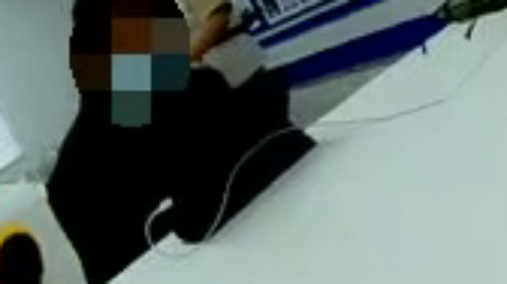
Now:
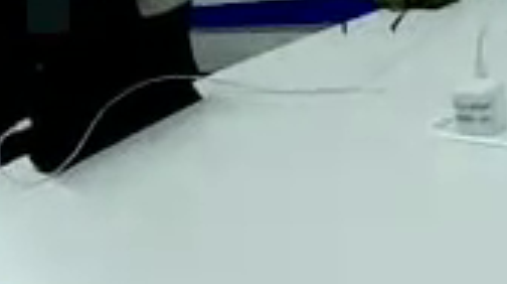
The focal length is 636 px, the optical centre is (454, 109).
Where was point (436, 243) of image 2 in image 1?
out of view
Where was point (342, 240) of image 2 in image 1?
[488, 213]
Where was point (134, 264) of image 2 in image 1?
[313, 283]
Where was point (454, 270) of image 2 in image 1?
out of view
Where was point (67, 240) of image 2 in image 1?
out of view
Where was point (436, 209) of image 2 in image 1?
out of view
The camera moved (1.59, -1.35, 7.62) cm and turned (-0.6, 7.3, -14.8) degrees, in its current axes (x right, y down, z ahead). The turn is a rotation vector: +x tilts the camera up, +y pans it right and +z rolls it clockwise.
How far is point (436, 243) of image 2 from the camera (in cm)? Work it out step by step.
Match in image 1: out of view, so can't triangulate
Estimated depth ≈ 36.3 cm
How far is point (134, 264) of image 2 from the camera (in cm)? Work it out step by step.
Match in image 1: (313, 283)
Lens distortion: too large to triangulate
Estimated depth ≈ 38.0 cm
